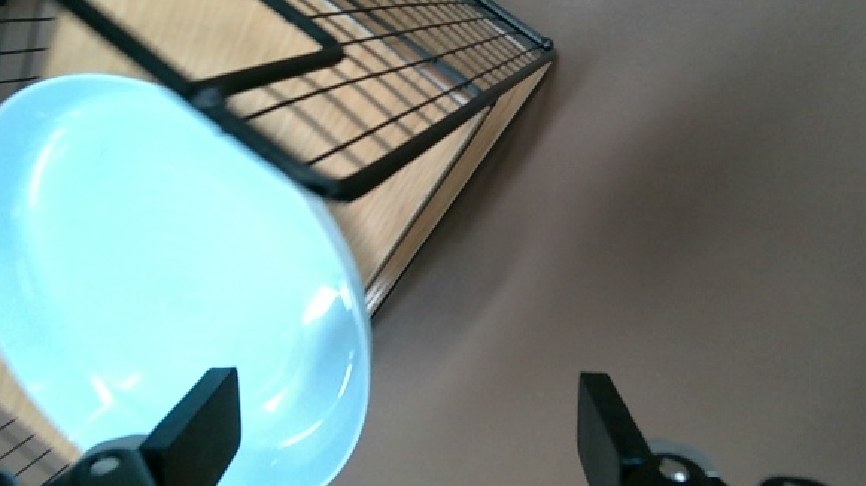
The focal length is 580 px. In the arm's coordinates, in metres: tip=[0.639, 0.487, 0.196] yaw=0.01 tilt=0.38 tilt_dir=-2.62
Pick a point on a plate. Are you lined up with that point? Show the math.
Plate: at (145, 255)
Where the gripper would land: (541, 179)
Gap right in the picture ≈ -0.136 m
Gap up in the picture ≈ 0.003 m
Picture right, in the arm's axes = (cos(yaw), sin(yaw)) = (cos(0.01), sin(0.01)) = (1.000, 0.010)
Picture up, in the arm's axes = (-sin(yaw), cos(yaw)) = (-0.010, 1.000)
Move = gap right · picture right + gap up · picture up = -0.136 · (1.000, 0.010) + 0.003 · (-0.010, 1.000) = (-0.136, 0.002) m
New position = tip + move = (0.639, 0.487) + (-0.136, 0.002) = (0.503, 0.489) m
Length of the move = √((-0.136)² + 0.002²) = 0.136 m
Lined up (within 0.02 m)? 0.136 ≥ 0.02, so no
